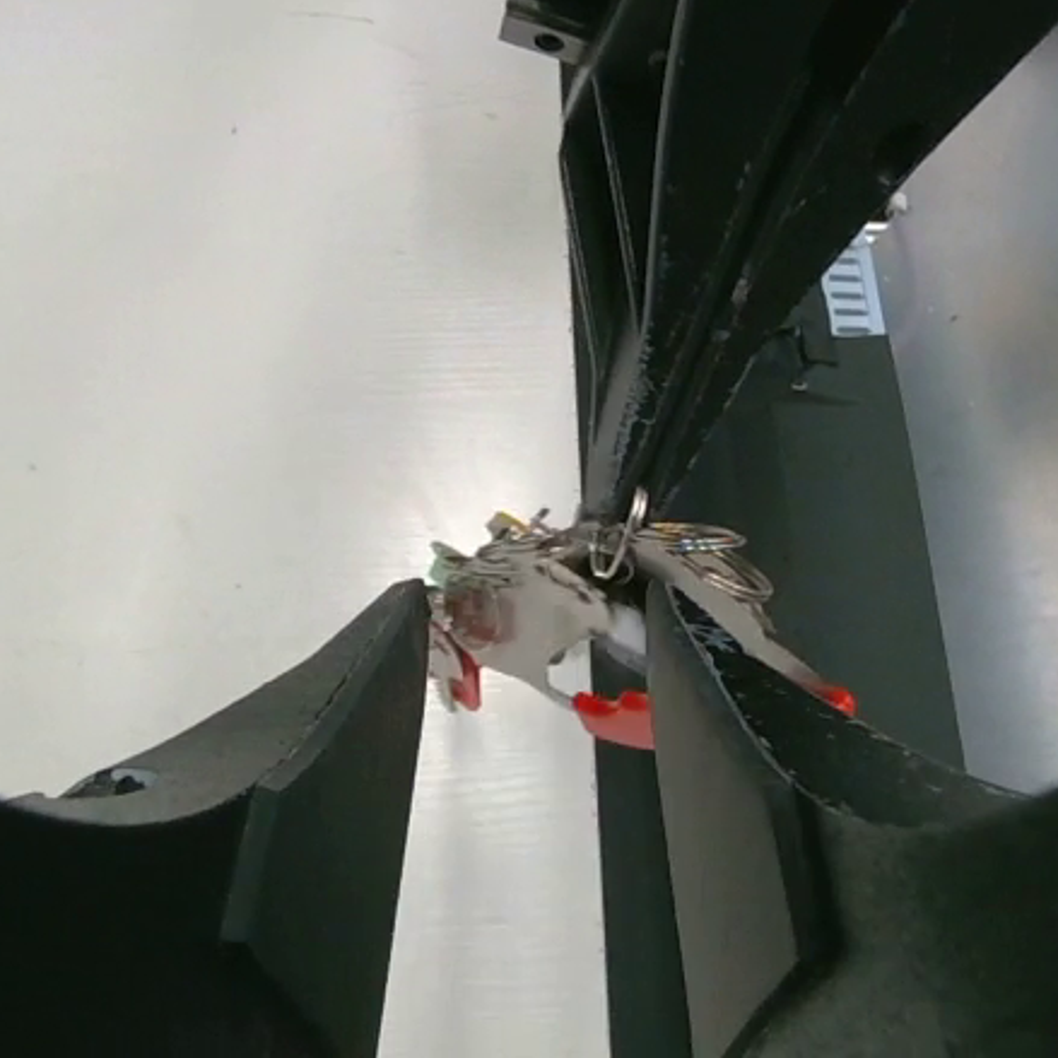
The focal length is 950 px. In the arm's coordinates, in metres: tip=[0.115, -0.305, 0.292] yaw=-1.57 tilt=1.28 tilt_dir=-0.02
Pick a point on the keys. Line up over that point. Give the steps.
Keys: pixel (536, 596)
Spot straight below the gripper: (497, 783)
Offset right in the image ≈ 0.003 m
Offset up in the image ≈ 0.016 m
Image right, in the arm's axes = (cos(yaw), sin(yaw)) = (cos(-1.57), sin(-1.57)) = (0.001, -1.000)
Image up, in the arm's axes = (-sin(yaw), cos(yaw)) = (1.000, 0.001)
Move = offset right · image right + offset up · image up = 0.003 · (0.001, -1.000) + 0.016 · (1.000, 0.001) = (0.016, -0.003) m
New position = tip + move = (0.115, -0.305) + (0.016, -0.003) = (0.131, -0.308) m
Distance to move = √(0.016² + (-0.003)²) = 0.016 m
Lined up to begin with (within 0.02 m)? 0.016 < 0.02, so yes
